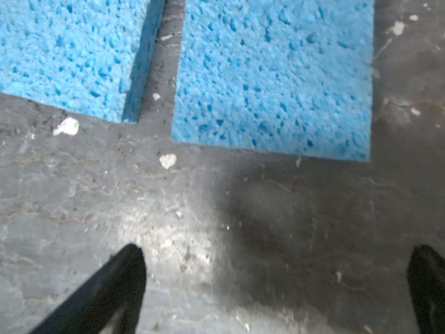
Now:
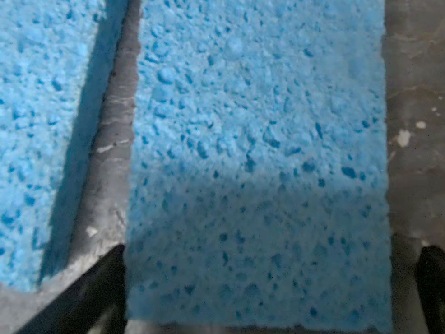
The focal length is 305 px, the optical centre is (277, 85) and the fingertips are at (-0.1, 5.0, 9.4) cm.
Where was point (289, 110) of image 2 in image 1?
out of view
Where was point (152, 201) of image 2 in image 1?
[196, 60]
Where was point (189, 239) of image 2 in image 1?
[221, 87]
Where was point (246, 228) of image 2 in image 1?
[262, 81]
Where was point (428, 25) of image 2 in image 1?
out of view
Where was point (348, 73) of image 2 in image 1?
out of view
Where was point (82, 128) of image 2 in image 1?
[151, 16]
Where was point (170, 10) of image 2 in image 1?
out of view
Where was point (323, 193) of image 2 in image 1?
[321, 59]
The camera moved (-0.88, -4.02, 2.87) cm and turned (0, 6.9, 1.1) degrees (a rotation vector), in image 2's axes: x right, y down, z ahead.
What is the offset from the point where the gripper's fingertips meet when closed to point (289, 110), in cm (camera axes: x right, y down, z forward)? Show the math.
Same point in image 1: out of view, so can't triangulate
Depth by eye ≈ 9.0 cm
Right of the camera = (x - centre x) * depth / focal length = (289 - 277) * 9.0 / 305 = 0.4 cm
Down from the camera = (y - centre y) * depth / focal length = (110 - 85) * 9.0 / 305 = 0.7 cm
From the fingertips = (right, down, depth) - fingertips = (0.4, 0.7, 9.0) - (-0.1, 5.0, 9.4) = (0.5, -4.3, -0.4) cm
Would closing now pinch that exact spot? no
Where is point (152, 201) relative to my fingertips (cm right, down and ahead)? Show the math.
Same point in image 1: (196, 60)
Lens distortion: small
Without the rotation = (196, 60) rotated by (0, -6.9, -1.1) degrees = (155, 61)
Shift in y = 61 - 201 = -140 px
Pixels from centre = 61 - 85 = -24 px
Depth = (focal length * move down - pixels from centre * move ahead) / shift = (305 * (-4.02) - (-24) * 2.87) / (-140) = (-1226.1 - (-68.88)) / (-140) = -1157.22 / (-140) = 8.3 cm
Right of the camera ≈ -3.4 cm
Down from the camera ≈ 3.0 cm
From the fingertips = (right, down, depth) - fingertips = (-3.4, 3.0, 8.3) - (-0.1, 5.0, 9.4) = (-3.3, -2.0, -1.1) cm
Would closing now pinch that exact spot? no
